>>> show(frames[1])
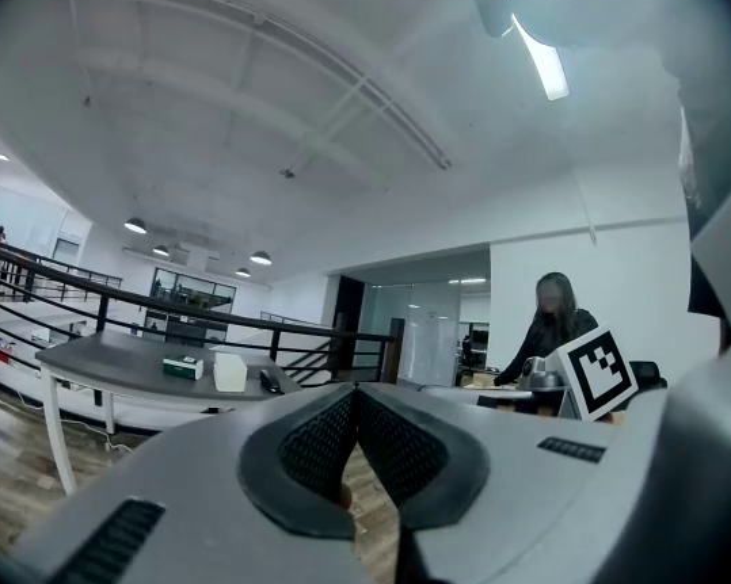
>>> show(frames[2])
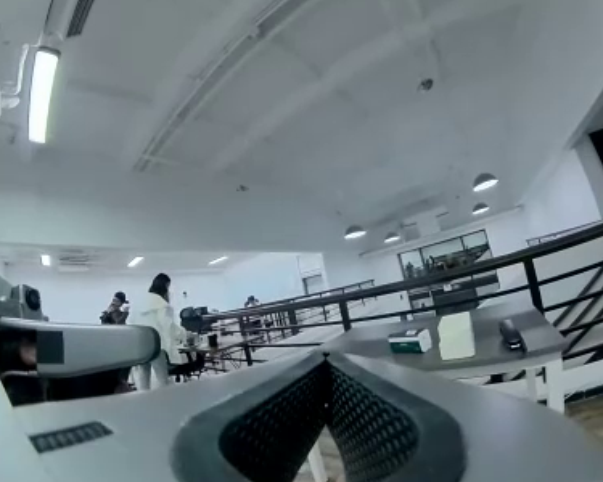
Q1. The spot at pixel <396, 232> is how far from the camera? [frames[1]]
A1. 10.4 ft.

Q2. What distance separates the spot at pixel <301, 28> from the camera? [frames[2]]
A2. 6.9 ft.

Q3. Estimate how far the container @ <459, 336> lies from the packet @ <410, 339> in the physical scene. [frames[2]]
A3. 0.7 ft.

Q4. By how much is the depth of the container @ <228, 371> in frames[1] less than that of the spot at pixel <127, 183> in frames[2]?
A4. 9.4 ft.

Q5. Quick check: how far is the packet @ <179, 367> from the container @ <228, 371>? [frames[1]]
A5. 0.8 ft.

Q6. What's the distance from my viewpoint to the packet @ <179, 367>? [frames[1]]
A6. 2.2 ft.

